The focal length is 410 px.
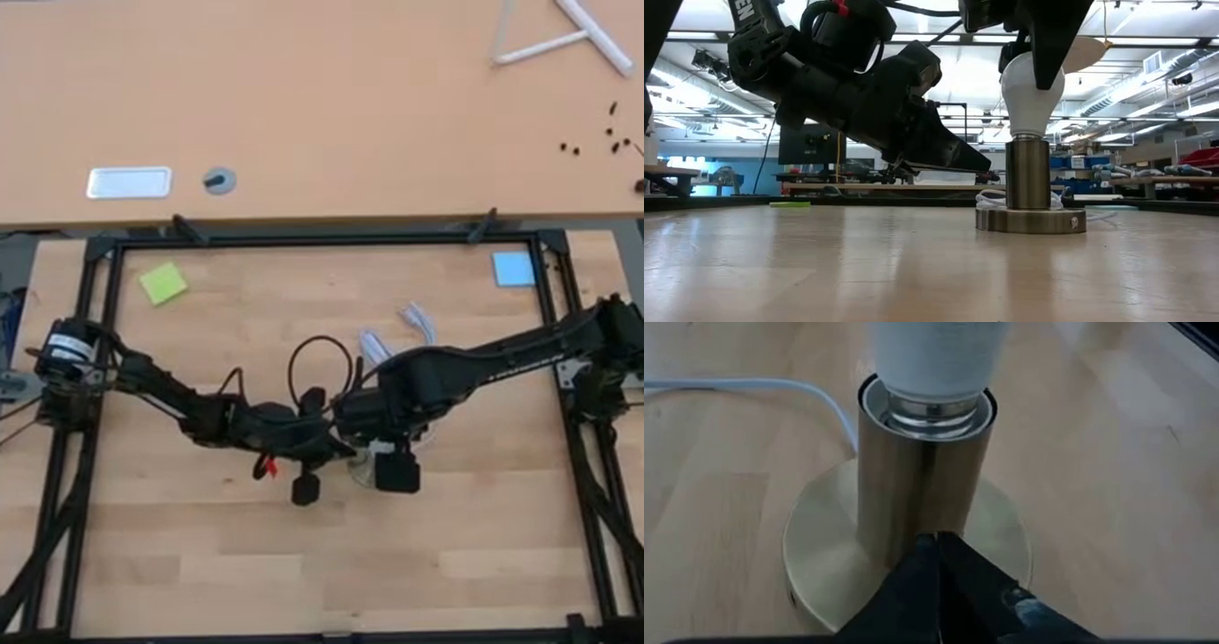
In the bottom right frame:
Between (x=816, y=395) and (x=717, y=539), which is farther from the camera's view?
(x=816, y=395)

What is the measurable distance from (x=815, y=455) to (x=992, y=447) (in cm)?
9.8

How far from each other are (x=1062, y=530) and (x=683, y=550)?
0.167 m

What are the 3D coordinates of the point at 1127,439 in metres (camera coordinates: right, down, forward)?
(0.117, -0.026, 0.257)

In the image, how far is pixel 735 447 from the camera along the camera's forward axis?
210 mm

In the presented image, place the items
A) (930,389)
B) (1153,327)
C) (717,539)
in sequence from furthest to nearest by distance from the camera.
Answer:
(1153,327) → (717,539) → (930,389)

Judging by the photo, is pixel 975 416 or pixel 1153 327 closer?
pixel 975 416

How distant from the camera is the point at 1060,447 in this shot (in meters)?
0.243

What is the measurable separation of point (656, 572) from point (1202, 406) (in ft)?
1.103

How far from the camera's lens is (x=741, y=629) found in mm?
143

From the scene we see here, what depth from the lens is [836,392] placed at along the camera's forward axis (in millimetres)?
257

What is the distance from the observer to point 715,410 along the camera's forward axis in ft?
0.754

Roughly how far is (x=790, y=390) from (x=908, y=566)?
0.204m

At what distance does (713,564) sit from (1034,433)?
185mm

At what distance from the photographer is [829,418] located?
0.237 meters

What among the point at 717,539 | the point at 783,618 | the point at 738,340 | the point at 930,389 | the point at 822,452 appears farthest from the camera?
the point at 738,340

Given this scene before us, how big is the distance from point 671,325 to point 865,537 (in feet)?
0.870

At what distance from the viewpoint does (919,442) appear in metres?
0.112

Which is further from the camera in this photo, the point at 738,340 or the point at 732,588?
the point at 738,340

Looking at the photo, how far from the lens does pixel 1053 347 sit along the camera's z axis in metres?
0.338

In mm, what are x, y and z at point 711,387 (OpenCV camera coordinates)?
(-138, -60, 246)

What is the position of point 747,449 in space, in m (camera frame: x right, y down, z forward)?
(-0.098, -0.017, 0.210)

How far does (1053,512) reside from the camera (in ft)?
0.672
